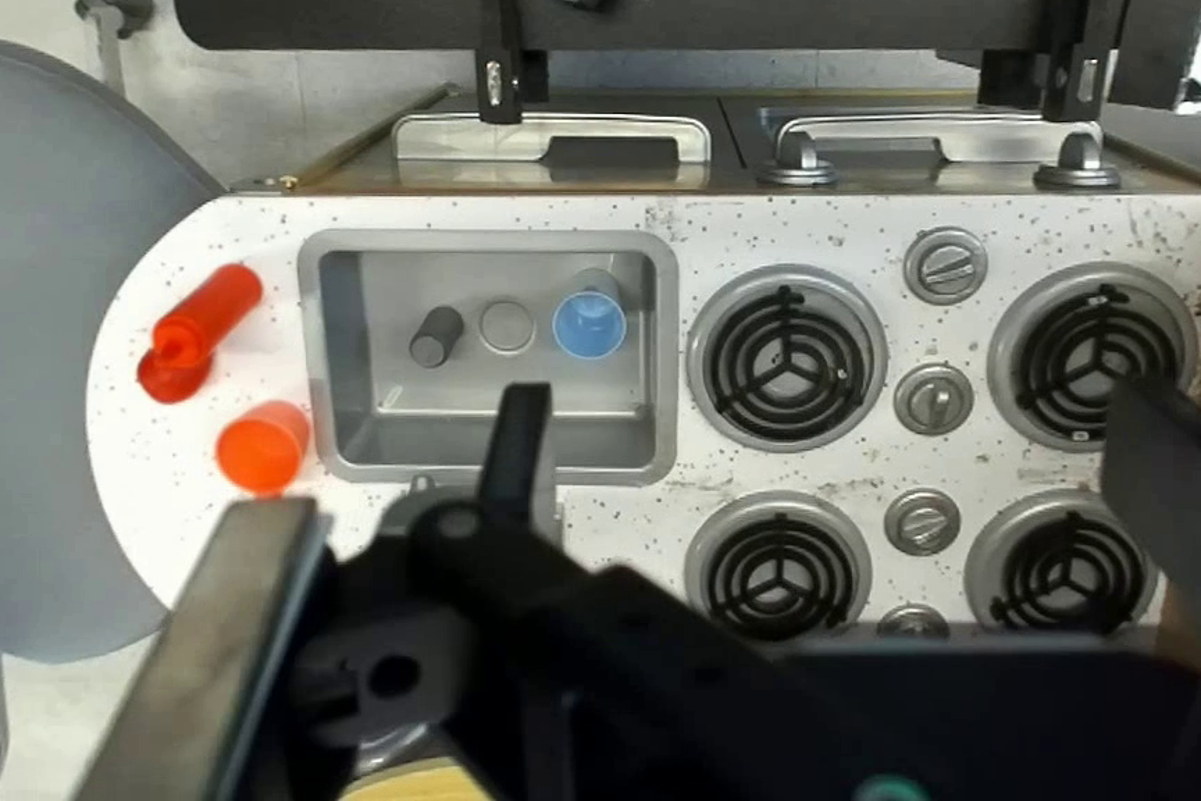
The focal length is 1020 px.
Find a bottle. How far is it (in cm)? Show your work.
Location: (211, 313)
Endpoints: (150, 396), (240, 264)
Size in pixels = √((240 - 150)² + (396 - 264)²) = 160 px
Actual size ≈ 9.9 cm
Depth = focal length × actual size / size in pixels = 1020 × 9.9 / 160 = 63.1 cm
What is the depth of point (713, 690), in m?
0.081
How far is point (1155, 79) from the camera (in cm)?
47.1
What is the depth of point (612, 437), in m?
0.736
